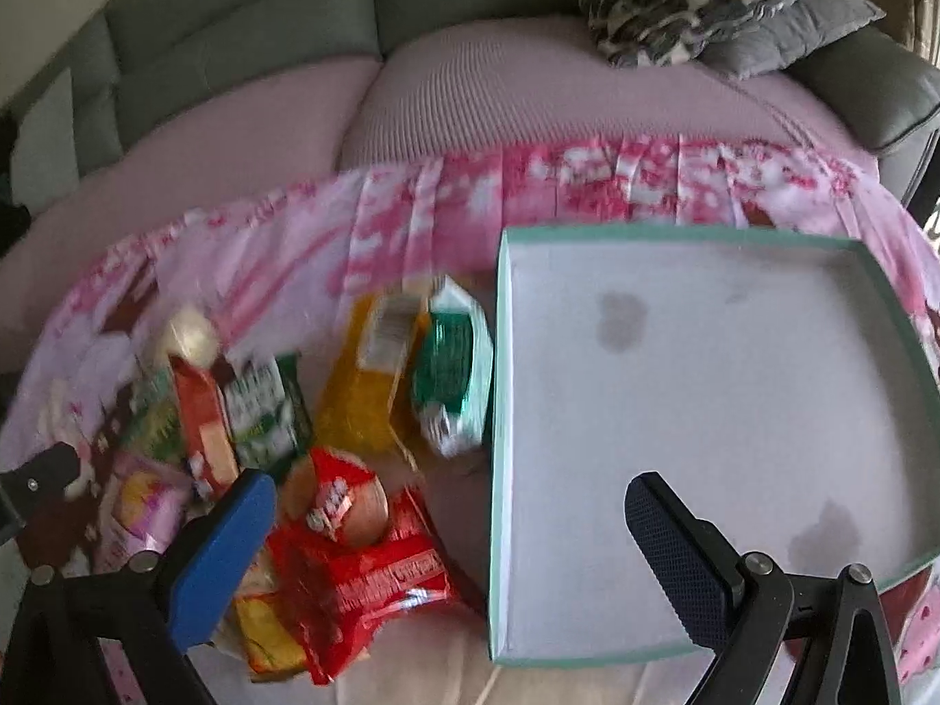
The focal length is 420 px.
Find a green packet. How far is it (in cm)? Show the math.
Position in the image: (454, 380)
Edge pixels: (440, 456), (462, 289)
Apparent span = sqrt((462 - 440)^2 + (456 - 289)^2) = 168 px
True span: about 7.6 cm
Distance = focal length * true span / apparent span = 420 * 7.6 / 168 = 19.0 cm
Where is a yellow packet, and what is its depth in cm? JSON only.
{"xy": [365, 386], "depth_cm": 19.2}
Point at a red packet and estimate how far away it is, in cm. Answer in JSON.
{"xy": [365, 571], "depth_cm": 13.9}
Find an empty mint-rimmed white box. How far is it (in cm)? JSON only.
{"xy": [714, 401], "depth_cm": 19.3}
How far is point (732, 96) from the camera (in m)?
0.366
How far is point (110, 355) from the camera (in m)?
0.296
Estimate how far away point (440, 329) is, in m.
0.187
